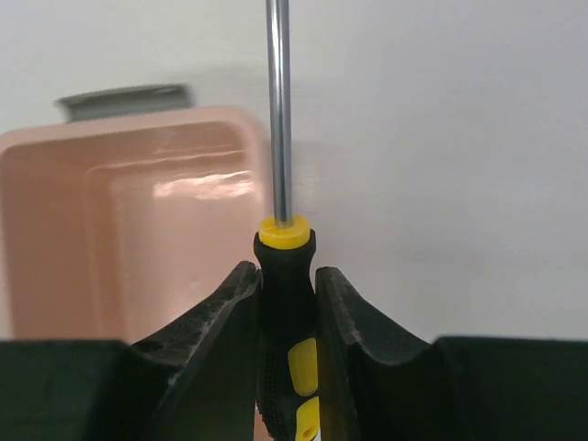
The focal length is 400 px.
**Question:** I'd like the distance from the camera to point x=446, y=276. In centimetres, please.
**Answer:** 42.2 centimetres

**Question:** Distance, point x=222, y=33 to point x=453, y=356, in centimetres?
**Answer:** 45.4 centimetres

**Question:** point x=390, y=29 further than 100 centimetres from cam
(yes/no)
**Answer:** No

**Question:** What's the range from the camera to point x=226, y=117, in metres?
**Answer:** 0.296 metres

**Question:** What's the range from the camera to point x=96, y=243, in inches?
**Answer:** 16.8 inches

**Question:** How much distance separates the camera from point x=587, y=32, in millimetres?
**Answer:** 401 millimetres

